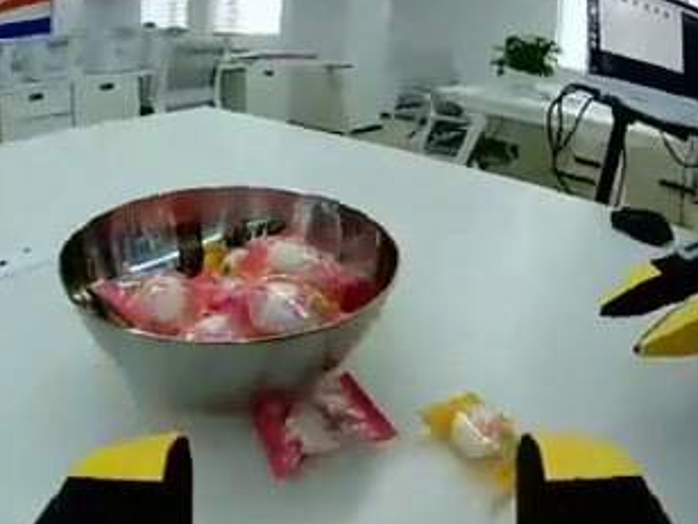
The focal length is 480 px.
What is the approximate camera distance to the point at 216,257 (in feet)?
1.046

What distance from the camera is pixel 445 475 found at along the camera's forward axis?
240 millimetres

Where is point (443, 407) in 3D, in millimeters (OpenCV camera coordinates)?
(54, 85, 267)

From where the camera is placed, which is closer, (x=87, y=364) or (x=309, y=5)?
(x=87, y=364)

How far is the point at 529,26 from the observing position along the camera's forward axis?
4.097 m

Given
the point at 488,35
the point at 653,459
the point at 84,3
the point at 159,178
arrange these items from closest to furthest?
the point at 653,459 < the point at 159,178 < the point at 488,35 < the point at 84,3

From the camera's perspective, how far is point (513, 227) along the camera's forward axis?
57.6 cm

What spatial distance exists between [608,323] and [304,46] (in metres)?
4.356

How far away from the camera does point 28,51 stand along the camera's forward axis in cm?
172.1

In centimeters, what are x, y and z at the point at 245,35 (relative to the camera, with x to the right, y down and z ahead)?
(-127.6, -273.6, 527.1)

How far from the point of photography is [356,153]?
2.793ft

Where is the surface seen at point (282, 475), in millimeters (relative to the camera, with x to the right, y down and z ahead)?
(-34, 110, 228)

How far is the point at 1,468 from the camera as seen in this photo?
7.67 inches

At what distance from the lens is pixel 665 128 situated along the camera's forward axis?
597 mm

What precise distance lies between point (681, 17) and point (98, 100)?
2438 mm

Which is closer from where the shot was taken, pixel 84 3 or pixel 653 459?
pixel 653 459

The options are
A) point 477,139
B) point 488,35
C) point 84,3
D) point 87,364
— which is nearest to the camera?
point 87,364

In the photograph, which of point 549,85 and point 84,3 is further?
point 84,3

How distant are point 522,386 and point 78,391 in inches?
11.58

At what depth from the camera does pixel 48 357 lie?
28.6cm

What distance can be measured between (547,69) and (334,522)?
2.928 m

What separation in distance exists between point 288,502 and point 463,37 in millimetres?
5073

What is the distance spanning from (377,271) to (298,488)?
139 millimetres
